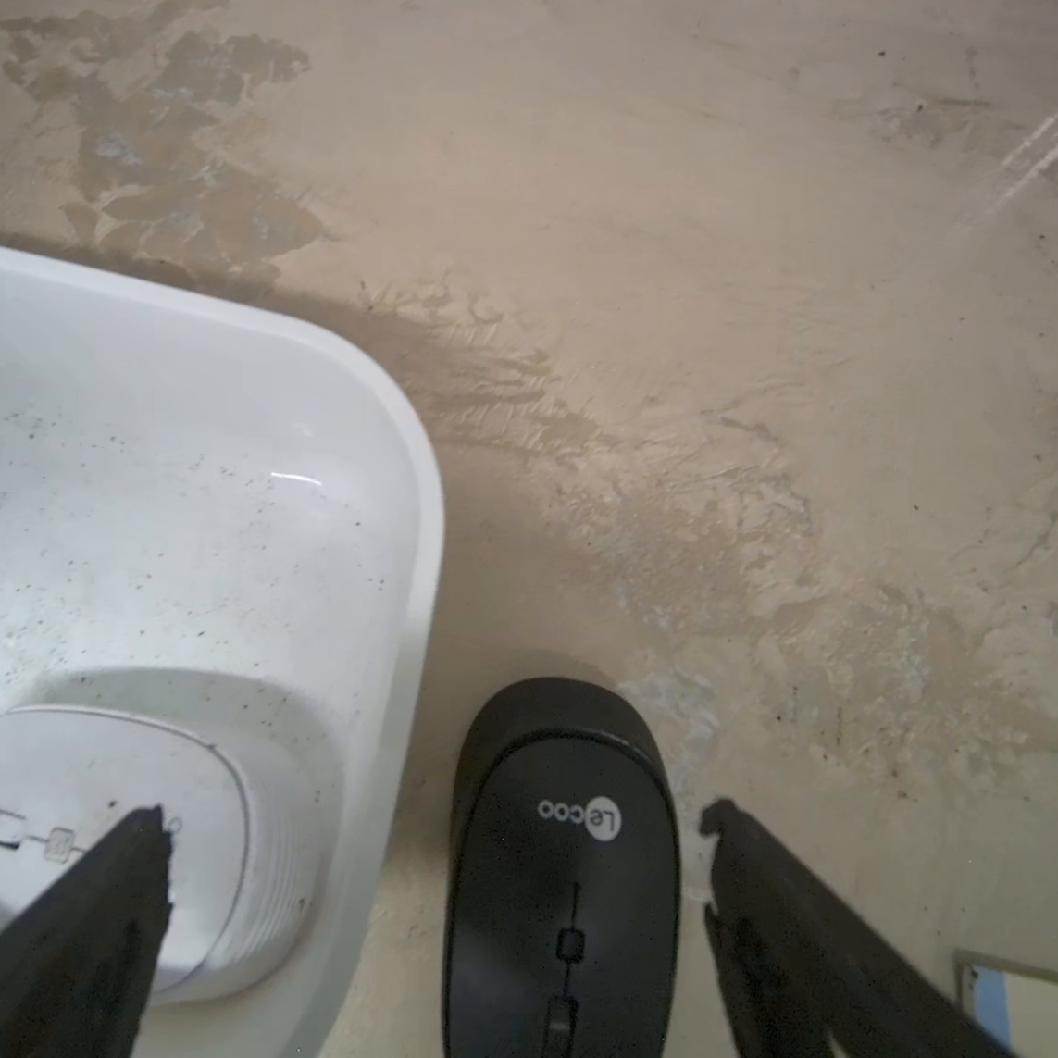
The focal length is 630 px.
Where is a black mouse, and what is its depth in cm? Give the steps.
Location: (564, 824)
Opposite edges: (452, 866), (678, 874)
Size in the image = sqrt((678 - 452)^2 + (874 - 866)^2) = 226 px
Actual size: about 5.7 cm
Depth = focal length * actual size / size in the image = 630 * 5.7 / 226 = 15.9 cm
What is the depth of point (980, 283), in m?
0.25
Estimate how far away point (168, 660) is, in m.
0.19
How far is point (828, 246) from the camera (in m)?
0.26
